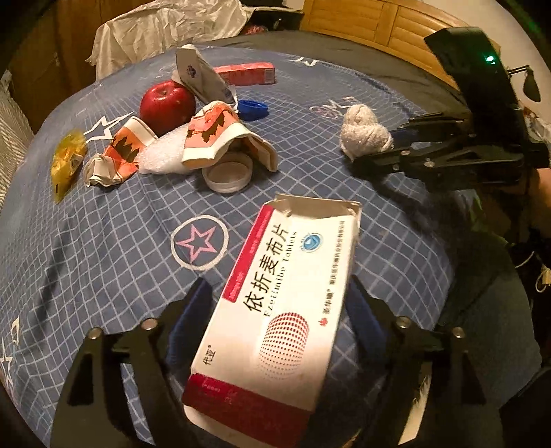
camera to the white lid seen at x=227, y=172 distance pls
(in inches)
approximately 6 inches
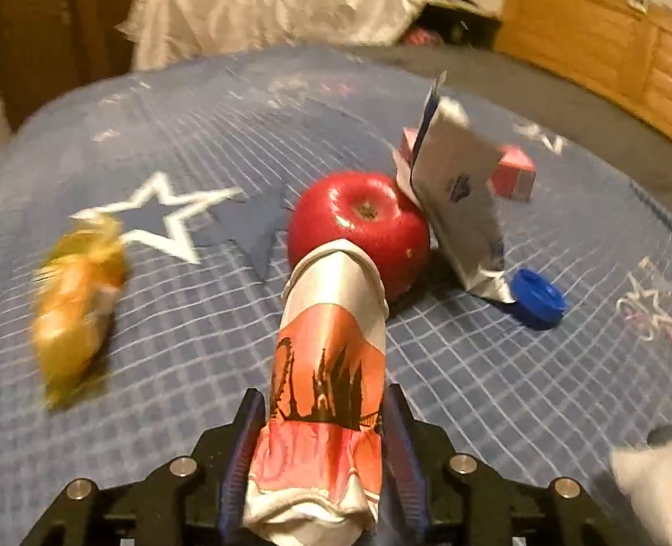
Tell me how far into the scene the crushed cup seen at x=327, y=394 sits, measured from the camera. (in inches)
approximately 3 inches
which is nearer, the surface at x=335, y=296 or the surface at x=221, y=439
the surface at x=221, y=439
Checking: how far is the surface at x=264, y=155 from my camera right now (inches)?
approximately 12 inches
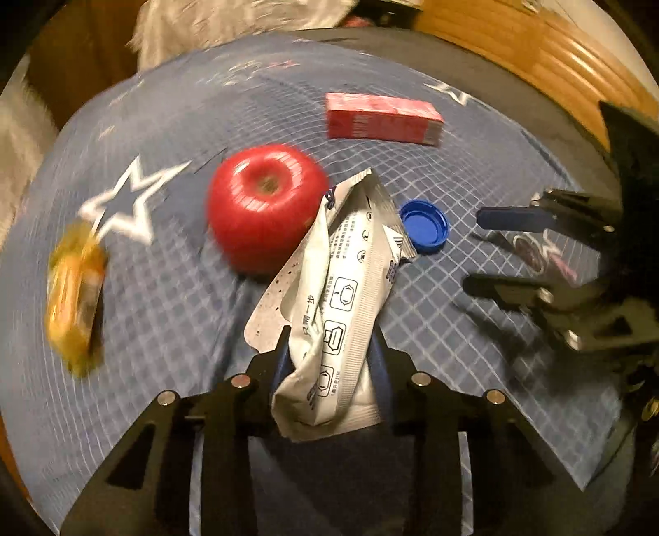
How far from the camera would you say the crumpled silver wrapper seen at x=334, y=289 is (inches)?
approximately 4 inches
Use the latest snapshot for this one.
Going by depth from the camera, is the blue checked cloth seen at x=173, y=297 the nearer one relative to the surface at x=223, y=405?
nope
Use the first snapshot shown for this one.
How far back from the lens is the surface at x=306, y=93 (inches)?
approximately 11 inches
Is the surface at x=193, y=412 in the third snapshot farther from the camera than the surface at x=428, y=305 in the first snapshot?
nope
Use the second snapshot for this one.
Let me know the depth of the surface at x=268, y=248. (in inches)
approximately 8 inches
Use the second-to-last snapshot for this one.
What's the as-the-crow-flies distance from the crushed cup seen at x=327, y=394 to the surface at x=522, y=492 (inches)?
approximately 2 inches
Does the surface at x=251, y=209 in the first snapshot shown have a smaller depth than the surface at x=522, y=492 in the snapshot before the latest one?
nope
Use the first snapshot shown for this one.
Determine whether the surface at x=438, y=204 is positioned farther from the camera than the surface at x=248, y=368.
yep
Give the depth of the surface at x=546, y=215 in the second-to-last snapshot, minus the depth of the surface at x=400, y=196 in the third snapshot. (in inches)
4 inches
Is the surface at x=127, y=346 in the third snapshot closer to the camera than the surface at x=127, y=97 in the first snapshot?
yep
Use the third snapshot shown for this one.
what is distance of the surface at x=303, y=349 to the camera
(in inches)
approximately 4 inches
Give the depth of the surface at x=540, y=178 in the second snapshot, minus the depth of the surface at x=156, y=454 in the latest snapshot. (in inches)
12 inches
